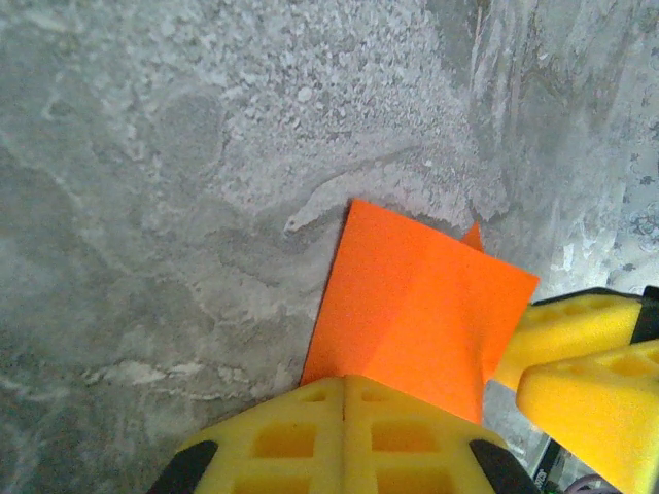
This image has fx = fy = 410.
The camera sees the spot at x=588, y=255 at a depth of 13.4 inches.
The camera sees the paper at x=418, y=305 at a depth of 4.3 inches.
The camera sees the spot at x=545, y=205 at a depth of 8.1 inches.
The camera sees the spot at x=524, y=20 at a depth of 5.5 inches.
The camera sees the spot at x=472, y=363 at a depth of 5.7 inches.
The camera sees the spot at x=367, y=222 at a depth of 3.5 inches.
